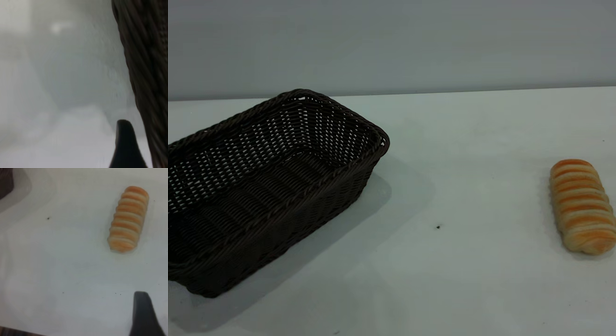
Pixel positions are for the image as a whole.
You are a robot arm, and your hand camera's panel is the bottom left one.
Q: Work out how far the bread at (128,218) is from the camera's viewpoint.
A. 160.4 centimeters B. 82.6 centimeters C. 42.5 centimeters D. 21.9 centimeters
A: C
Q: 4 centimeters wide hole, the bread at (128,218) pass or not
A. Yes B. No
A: B
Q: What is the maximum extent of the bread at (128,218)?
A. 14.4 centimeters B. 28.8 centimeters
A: A
